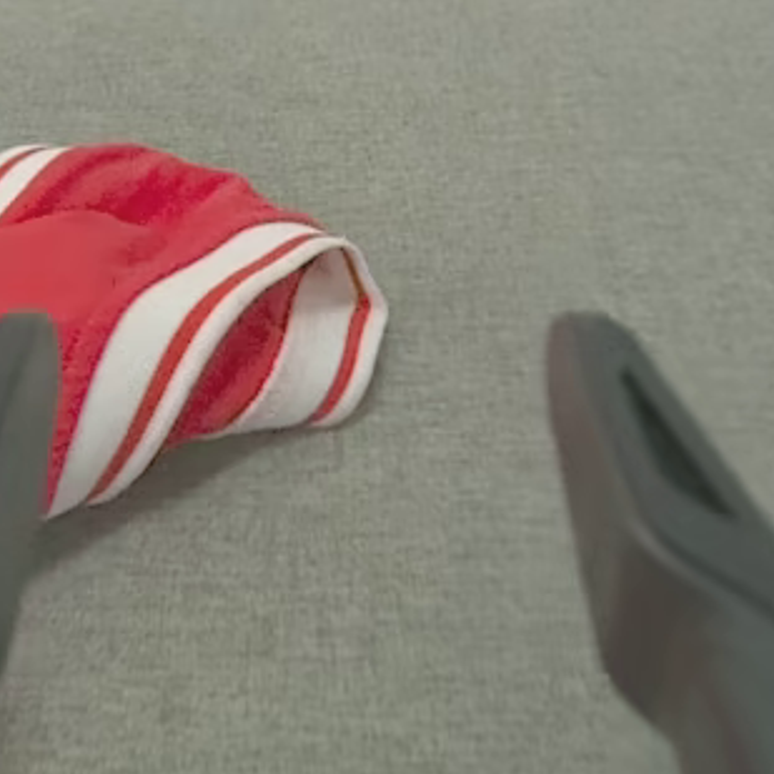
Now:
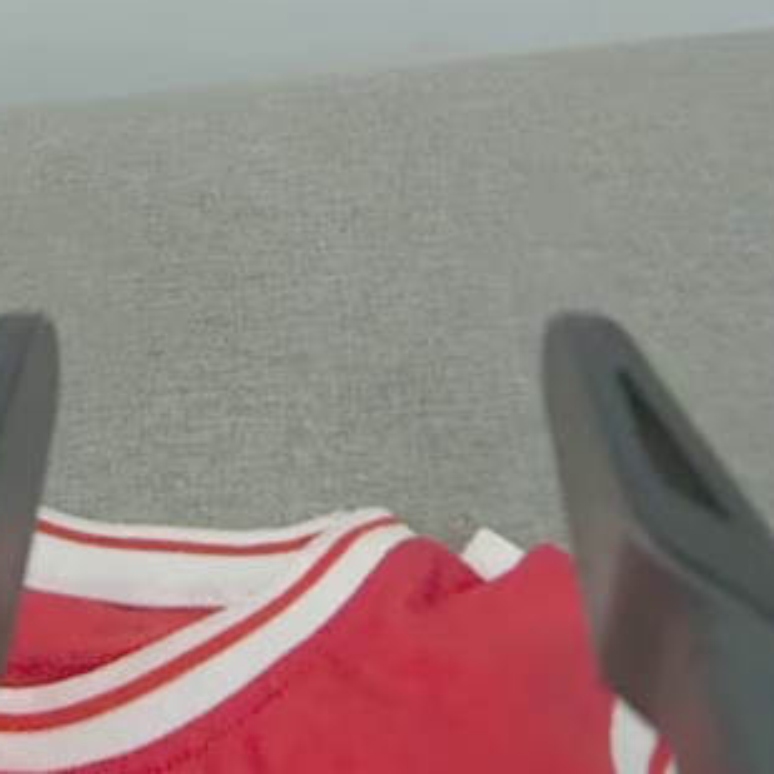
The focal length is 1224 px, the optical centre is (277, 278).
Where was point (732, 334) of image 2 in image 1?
out of view
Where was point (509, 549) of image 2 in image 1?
hidden
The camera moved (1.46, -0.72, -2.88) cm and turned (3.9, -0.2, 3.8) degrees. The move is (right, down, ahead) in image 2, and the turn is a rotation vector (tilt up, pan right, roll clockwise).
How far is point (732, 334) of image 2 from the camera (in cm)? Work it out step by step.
Match in image 1: out of view, so can't triangulate
Depth ≈ 31.8 cm
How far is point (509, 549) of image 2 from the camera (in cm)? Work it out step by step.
Match in image 1: hidden, so can't triangulate
Depth ≈ 26.0 cm
